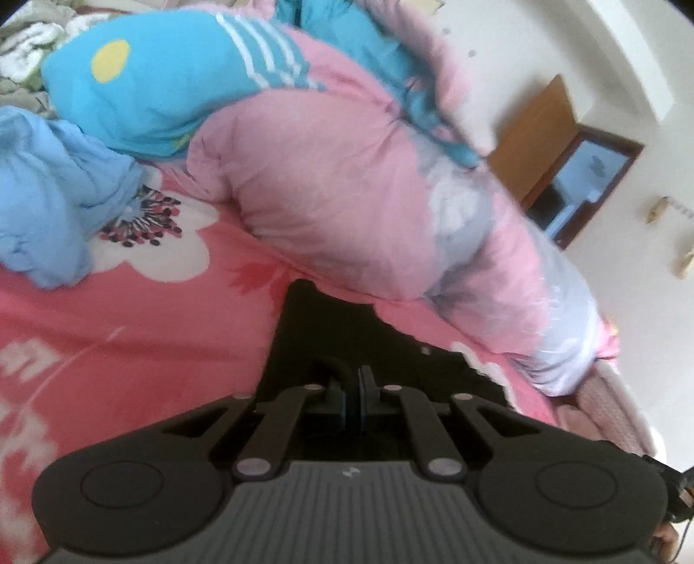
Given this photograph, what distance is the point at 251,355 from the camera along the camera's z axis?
0.275 meters

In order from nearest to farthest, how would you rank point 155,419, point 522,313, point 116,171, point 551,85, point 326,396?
point 326,396 → point 155,419 → point 116,171 → point 522,313 → point 551,85

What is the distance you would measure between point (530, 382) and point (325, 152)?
0.690 meters

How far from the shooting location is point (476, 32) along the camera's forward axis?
5.726 ft

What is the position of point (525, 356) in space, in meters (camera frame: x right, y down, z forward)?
(0.389, 0.130, 0.633)

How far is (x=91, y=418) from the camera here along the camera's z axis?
139 millimetres

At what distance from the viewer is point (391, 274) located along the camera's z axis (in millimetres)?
456

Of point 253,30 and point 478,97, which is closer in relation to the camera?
point 253,30

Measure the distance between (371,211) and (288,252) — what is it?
116 millimetres

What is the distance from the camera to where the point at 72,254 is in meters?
0.183

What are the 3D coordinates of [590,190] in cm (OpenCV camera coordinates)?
(194.3, -86.4, 196.9)

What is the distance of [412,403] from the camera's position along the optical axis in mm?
94

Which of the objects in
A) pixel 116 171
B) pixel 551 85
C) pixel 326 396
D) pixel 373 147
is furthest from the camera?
pixel 551 85

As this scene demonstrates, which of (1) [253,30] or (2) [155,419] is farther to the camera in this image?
(1) [253,30]

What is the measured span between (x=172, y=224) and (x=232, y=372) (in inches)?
7.81

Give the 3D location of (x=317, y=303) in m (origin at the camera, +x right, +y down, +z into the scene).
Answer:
(-0.037, 0.007, 0.381)

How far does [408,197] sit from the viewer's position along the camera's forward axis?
1.374 feet

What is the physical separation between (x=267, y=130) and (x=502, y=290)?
17.49 inches

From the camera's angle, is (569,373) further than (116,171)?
Yes

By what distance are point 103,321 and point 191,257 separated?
0.140 metres

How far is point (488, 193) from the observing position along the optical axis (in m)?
0.474

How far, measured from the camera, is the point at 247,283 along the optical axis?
13.67 inches

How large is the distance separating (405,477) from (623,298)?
207.6 cm
